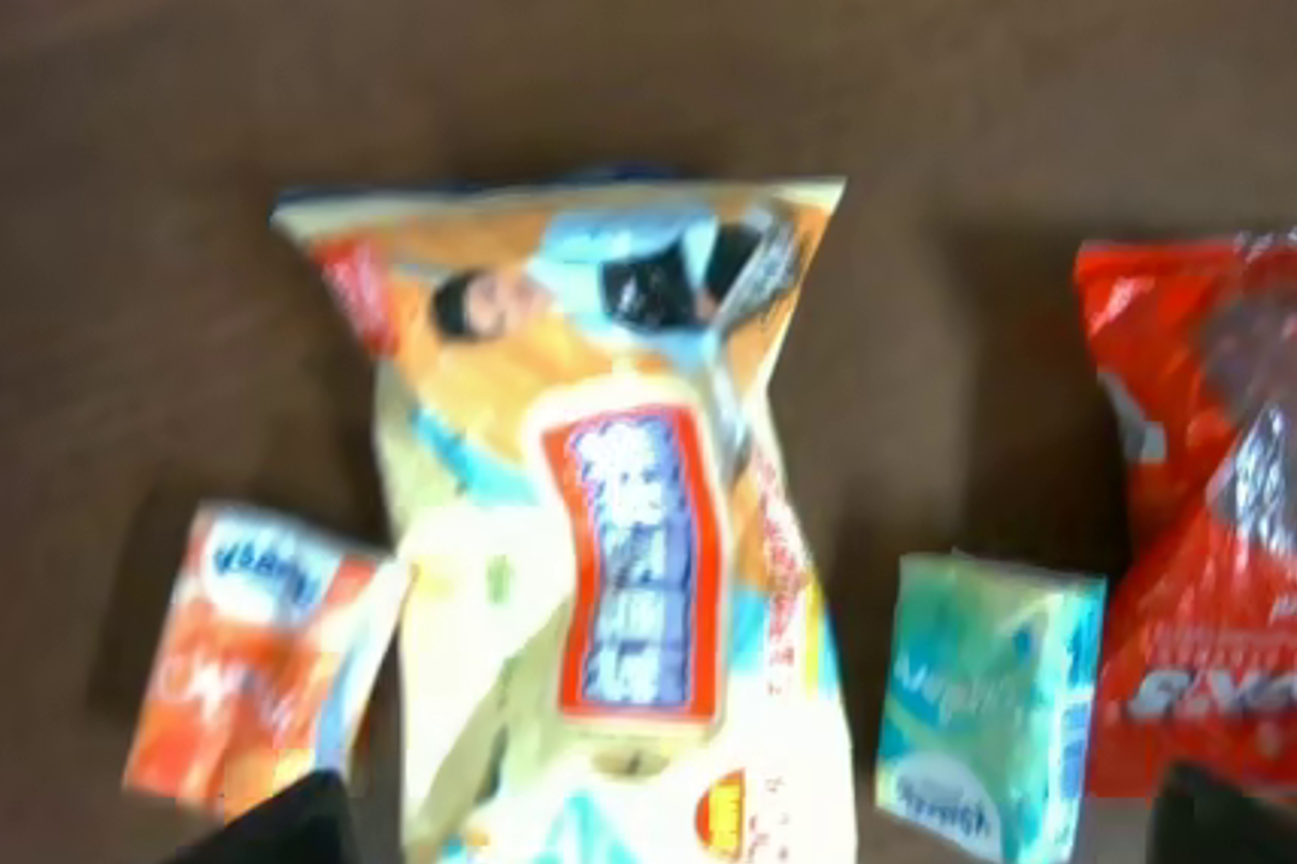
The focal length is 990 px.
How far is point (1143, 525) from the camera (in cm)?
27.0
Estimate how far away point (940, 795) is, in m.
0.262
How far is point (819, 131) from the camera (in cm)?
28.6
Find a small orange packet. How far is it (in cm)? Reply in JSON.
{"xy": [259, 653], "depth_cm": 24.7}
